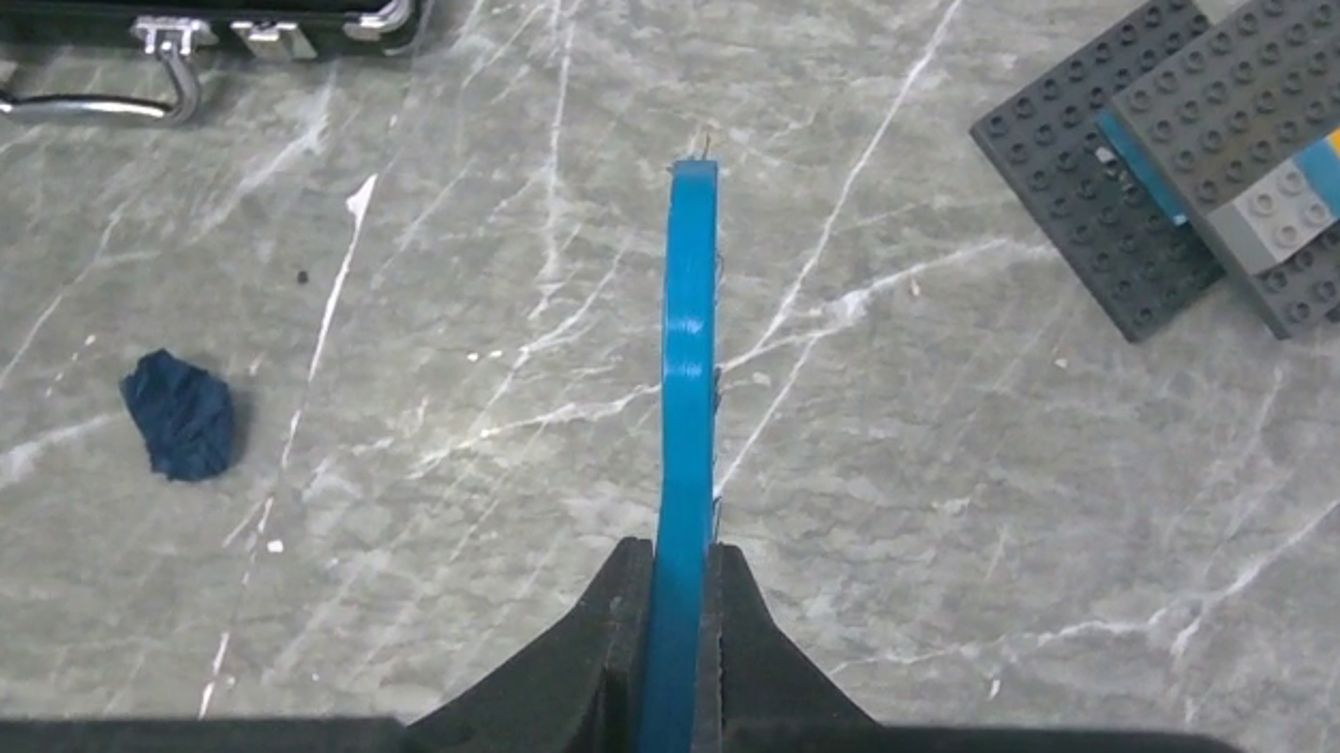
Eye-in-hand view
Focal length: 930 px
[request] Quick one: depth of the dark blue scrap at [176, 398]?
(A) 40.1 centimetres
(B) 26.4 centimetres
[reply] A
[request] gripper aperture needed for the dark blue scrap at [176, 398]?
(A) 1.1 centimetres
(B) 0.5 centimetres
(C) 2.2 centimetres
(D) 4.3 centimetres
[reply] D
